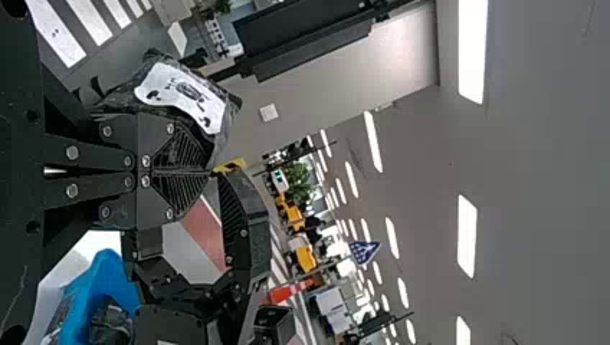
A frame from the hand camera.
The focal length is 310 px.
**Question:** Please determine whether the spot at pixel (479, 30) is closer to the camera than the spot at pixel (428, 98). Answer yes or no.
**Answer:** Yes.

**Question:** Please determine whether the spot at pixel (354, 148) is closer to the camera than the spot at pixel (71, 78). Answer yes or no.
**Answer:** No.

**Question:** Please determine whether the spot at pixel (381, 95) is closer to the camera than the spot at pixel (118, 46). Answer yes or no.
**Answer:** Yes.

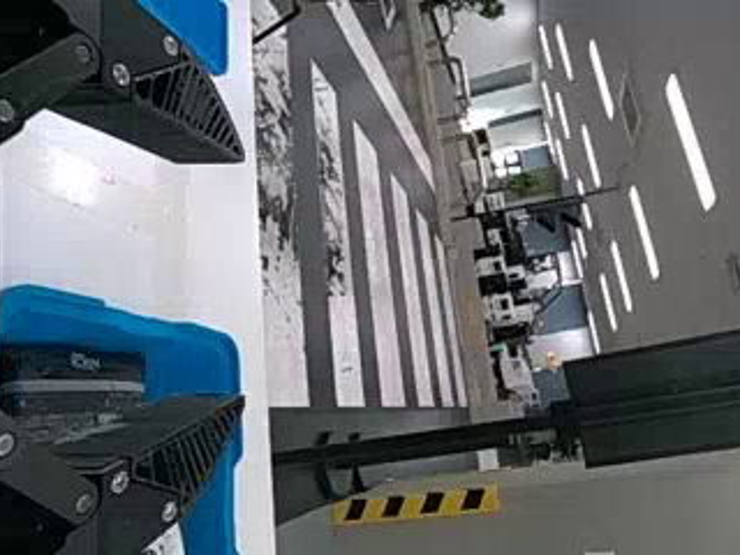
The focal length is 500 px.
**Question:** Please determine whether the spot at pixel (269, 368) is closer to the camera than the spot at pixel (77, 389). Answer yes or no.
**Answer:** No.

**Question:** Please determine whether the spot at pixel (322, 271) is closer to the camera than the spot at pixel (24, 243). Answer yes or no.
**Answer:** No.

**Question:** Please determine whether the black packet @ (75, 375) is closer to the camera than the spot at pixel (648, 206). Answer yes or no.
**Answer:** Yes.

